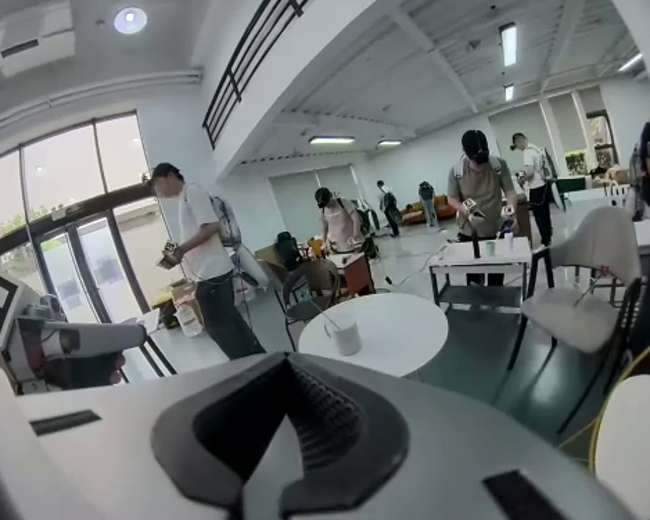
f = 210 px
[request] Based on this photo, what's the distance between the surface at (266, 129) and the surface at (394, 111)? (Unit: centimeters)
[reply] About 273.2 centimeters.
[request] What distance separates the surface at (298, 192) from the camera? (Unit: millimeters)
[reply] About 5395 millimeters.
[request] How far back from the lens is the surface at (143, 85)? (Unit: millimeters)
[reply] About 2428 millimeters.
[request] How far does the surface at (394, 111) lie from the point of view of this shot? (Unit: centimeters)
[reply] About 378.4 centimeters.
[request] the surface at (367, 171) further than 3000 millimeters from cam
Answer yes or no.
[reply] Yes.
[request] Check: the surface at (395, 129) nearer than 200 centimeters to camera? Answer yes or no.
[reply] No.
